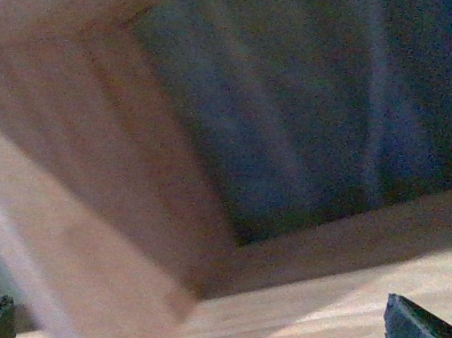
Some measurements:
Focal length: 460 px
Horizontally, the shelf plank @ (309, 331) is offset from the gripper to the right.
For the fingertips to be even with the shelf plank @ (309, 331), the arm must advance 22 cm.
